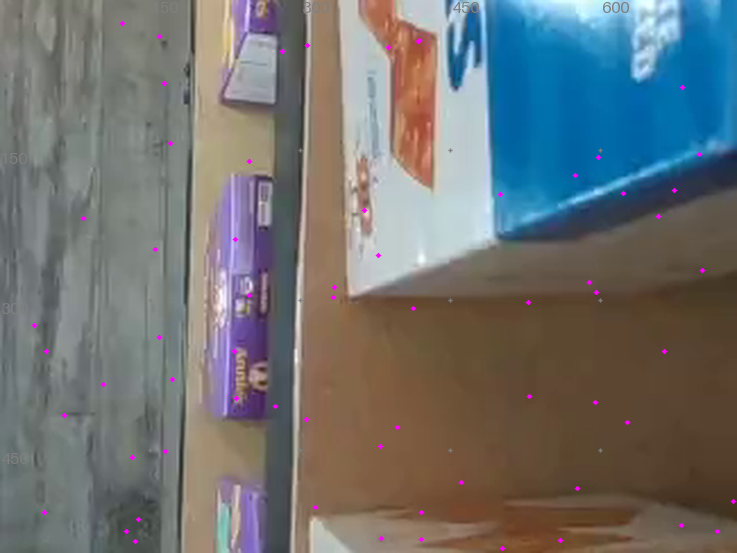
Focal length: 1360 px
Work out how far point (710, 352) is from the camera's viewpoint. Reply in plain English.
33.7 cm from the camera.
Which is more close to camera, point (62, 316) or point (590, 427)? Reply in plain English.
I'd say point (590, 427).
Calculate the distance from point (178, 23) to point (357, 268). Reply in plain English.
The distance is about 78.3 cm.
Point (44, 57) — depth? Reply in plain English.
It's roughly 103.8 cm from the lens.
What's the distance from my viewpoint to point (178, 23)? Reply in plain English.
Estimated at 105.7 cm.
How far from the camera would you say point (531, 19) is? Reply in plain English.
Depth: 17.4 cm.
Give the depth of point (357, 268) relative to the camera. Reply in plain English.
31.1 cm.
